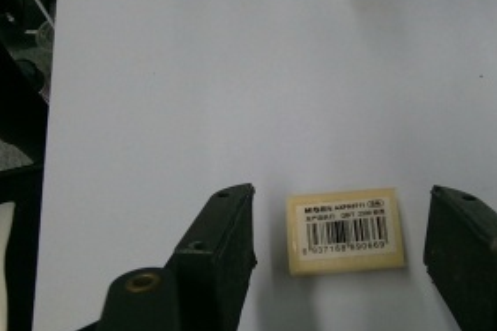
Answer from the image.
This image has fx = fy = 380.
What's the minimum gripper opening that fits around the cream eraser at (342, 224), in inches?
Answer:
approx. 0.9 in
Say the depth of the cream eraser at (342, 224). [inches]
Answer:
approx. 4.3 in
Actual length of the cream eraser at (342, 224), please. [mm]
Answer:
approx. 31 mm
